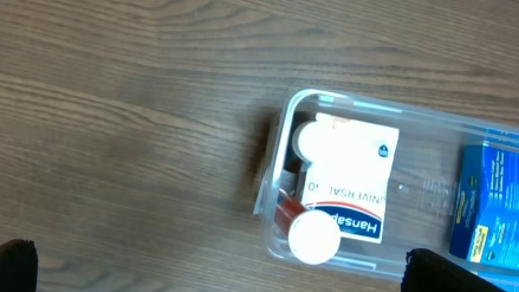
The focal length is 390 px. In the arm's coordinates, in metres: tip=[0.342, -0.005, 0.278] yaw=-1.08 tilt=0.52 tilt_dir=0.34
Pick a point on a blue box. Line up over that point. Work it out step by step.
Blue box: pixel (507, 182)
Spot straight below the gripper: (191, 176)
Offset right in the image: about 0.301 m
Offset up in the image: about -0.001 m
Image right, in the arm's axes = (cos(yaw), sin(yaw)) = (cos(-1.08), sin(-1.08)) = (0.471, -0.882)
Image up, in the arm's axes = (-sin(yaw), cos(yaw)) = (0.882, 0.471)
Move = offset right * image right + offset up * image up = 0.301 * (0.471, -0.882) + (-0.001) * (0.882, 0.471) = (0.141, -0.266) m
New position = tip + move = (0.342, -0.005) + (0.141, -0.266) = (0.483, -0.271) m
Distance to move = sqrt(0.141^2 + (-0.266)^2) = 0.301 m
Already lined up (within 0.02 m)? 0.301 >= 0.02, so no
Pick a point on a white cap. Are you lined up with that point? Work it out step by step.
White cap: pixel (313, 231)
Spot straight below the gripper: (191, 176)
Offset right in the image: about 0.075 m
Offset up in the image: about -0.023 m
Image right, in the arm's axes = (cos(yaw), sin(yaw)) = (cos(-1.08), sin(-1.08)) = (0.471, -0.882)
Image up, in the arm's axes = (-sin(yaw), cos(yaw)) = (0.882, 0.471)
Move = offset right * image right + offset up * image up = 0.075 * (0.471, -0.882) + (-0.023) * (0.882, 0.471) = (0.015, -0.077) m
New position = tip + move = (0.342, -0.005) + (0.015, -0.077) = (0.357, -0.082) m
Distance to move = sqrt(0.015^2 + (-0.077)^2) = 0.078 m
Lined up (within 0.02 m)? 0.078 >= 0.02, so no
